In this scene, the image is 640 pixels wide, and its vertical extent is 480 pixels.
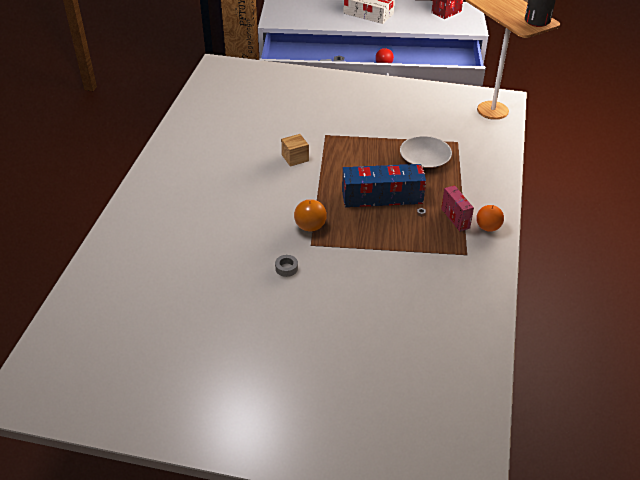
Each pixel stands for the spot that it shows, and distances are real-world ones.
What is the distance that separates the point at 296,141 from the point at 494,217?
55.6 cm

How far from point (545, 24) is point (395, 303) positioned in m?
0.834

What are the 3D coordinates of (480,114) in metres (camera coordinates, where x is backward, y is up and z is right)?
(-2.211, 0.360, 0.460)

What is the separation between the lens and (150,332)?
1619mm

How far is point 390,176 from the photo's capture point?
188.3 centimetres

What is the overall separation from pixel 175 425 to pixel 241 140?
913 millimetres

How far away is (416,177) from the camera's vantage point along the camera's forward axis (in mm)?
1881

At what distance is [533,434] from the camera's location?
7.034 feet

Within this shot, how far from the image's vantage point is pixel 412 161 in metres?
2.042

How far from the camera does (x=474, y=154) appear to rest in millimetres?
2077

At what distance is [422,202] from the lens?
6.299 feet

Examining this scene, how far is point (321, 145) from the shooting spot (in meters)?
2.103

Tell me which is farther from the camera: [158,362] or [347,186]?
[347,186]

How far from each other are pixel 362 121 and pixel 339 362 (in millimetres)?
859

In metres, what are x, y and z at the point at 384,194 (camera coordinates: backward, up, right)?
(-1.892, 0.112, 0.158)

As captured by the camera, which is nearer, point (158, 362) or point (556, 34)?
point (158, 362)

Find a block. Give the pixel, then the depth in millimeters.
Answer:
[295,150], 2005 millimeters

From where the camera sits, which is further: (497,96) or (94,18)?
(94,18)
